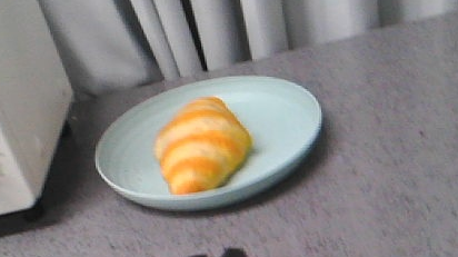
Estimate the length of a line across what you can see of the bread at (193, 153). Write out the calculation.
Actual span ≈ 7.9 cm
Edges: (164, 178), (236, 117)
Span in pixels = √((236 − 164)² + (178 − 117)²) = 94 px
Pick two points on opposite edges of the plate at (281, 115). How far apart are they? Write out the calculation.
Actual span ≈ 19.4 cm
Edges: (99, 171), (321, 116)
Span in pixels = √((321 − 99)² + (171 − 116)²) = 229 px
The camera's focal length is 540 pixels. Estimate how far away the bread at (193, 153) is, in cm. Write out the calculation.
Distance from the camera = focal length × actual span / span in pixels = 540 × 7.9 / 94 = 45.4 cm
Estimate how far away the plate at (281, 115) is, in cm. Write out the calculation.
Distance from the camera = focal length × actual span / span in pixels = 540 × 19.4 / 229 = 45.7 cm
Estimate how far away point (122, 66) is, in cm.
67.9
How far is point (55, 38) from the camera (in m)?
0.65
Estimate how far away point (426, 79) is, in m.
0.52
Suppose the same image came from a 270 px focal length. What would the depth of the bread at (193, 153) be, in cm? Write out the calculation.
Distance from the camera = focal length × actual span / span in pixels = 270 × 7.9 / 94 = 22.7 cm
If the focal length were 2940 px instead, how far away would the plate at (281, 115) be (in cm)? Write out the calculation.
Distance from the camera = focal length × actual span / span in pixels = 2940 × 19.4 / 229 = 249.1 cm
